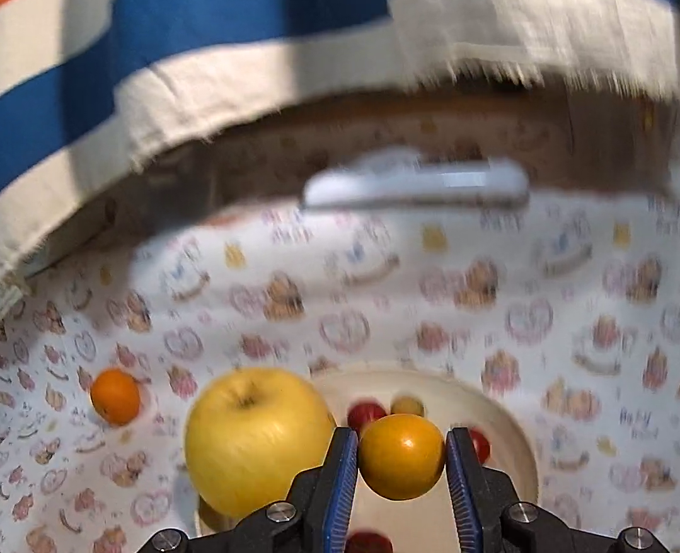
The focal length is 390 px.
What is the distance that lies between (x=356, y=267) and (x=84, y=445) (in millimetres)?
303

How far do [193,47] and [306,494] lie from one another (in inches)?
8.29

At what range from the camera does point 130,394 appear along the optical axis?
302 mm

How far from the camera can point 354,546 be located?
0.481ft

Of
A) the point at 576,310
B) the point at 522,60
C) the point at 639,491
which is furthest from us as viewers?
the point at 576,310

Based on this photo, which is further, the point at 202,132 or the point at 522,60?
the point at 202,132

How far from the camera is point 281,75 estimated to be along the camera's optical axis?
228 millimetres

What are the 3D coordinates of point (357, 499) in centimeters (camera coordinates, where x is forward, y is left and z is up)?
(19.5, -0.6, -12.6)

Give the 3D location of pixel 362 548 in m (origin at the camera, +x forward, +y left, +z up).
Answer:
(0.145, -0.006, -0.123)

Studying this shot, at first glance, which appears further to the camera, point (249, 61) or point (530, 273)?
point (530, 273)

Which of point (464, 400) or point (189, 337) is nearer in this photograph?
point (464, 400)

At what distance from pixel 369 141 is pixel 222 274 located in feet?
0.591

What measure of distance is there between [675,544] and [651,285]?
18.4 centimetres

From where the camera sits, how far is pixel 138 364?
31.0cm

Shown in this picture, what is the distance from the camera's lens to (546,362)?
250 mm

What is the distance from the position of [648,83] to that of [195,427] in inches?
10.91

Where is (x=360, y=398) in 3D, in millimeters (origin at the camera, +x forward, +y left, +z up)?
(267, -13, -87)

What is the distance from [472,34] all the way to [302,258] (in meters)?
0.167

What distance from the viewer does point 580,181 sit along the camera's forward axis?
23.7cm

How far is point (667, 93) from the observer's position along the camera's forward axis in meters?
0.125

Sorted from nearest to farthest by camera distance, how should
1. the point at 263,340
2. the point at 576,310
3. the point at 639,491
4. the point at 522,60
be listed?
the point at 522,60 < the point at 639,491 < the point at 576,310 < the point at 263,340

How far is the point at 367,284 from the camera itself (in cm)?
25.3

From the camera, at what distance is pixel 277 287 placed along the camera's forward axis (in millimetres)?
262
